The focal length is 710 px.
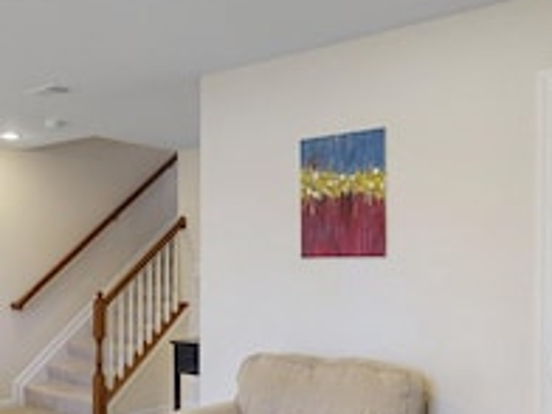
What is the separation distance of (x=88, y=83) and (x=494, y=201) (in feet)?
7.63

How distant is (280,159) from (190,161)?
9.28 feet

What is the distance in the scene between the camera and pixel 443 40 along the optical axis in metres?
3.29

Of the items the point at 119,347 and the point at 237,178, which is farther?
the point at 119,347

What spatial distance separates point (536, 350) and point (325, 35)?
1.66 metres

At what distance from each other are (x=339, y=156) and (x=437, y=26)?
71 cm

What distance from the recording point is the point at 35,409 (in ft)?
19.5

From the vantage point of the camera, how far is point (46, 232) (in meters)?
6.45

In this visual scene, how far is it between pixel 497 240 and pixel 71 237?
4.60 metres

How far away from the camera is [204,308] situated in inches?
157

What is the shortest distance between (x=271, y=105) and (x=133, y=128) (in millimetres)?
1944

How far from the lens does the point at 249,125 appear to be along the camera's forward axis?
12.7 feet

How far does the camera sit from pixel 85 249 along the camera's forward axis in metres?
6.80

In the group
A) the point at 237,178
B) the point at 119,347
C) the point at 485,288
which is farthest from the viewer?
the point at 119,347

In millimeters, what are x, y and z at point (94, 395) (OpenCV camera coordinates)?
(-1501, 1539, 5545)

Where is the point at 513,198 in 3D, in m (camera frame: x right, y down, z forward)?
(0.94, -0.02, 3.09)

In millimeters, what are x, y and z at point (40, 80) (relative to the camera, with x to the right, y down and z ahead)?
(-1371, -722, 4006)

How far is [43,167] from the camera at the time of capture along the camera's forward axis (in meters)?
6.44

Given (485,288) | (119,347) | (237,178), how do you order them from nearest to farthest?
(485,288) → (237,178) → (119,347)

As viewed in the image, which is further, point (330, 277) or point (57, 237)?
point (57, 237)

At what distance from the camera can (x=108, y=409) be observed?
5.53m

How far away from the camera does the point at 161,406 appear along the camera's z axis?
6.08 metres

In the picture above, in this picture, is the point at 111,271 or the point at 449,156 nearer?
the point at 449,156
